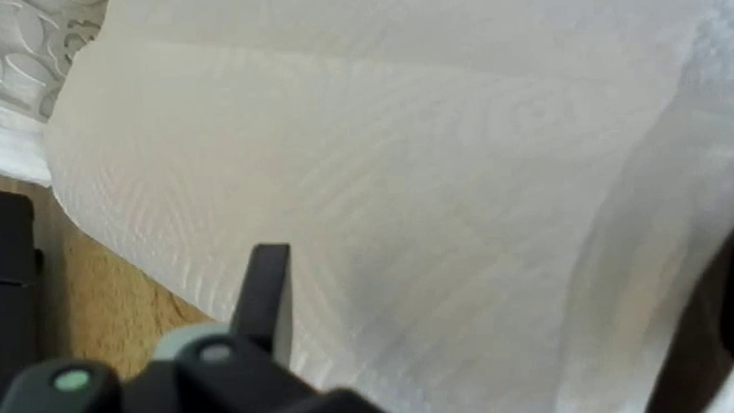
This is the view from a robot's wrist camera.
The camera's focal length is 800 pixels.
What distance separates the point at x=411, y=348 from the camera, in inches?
Depth: 5.9 inches.
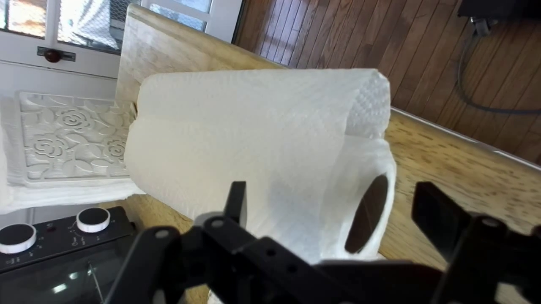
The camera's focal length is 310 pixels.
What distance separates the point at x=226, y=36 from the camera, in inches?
Depth: 80.1 inches.
